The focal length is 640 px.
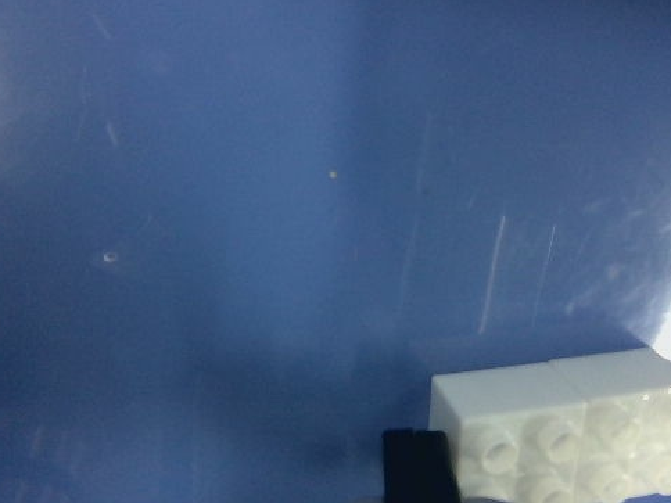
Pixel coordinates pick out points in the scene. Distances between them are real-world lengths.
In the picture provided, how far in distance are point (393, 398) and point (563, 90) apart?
0.275ft

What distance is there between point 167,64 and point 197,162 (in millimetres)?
20

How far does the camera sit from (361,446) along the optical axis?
0.536 ft

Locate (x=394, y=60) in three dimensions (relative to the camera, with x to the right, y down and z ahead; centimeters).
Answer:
(1.2, -4.0, 13.2)

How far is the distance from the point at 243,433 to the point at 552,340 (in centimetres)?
8.1

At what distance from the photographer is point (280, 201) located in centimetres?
13.8

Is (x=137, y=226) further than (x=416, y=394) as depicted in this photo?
No

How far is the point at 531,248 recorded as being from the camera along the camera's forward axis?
0.507 ft

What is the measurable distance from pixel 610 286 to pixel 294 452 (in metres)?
0.091

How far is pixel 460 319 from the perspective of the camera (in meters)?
0.157

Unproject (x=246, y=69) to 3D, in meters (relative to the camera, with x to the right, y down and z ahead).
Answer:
(-0.018, -0.036, 0.127)

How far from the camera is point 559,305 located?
16.2 centimetres

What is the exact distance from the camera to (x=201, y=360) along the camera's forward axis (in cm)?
14.6

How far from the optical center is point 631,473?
0.158m

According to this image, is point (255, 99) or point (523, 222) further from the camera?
point (523, 222)

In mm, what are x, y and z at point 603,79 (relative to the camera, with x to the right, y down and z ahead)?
(61, -39, 144)

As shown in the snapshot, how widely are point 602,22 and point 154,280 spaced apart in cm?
11.2

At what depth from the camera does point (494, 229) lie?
0.151m

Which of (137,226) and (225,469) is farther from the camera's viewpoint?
(225,469)

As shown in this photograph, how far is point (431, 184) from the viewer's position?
143mm
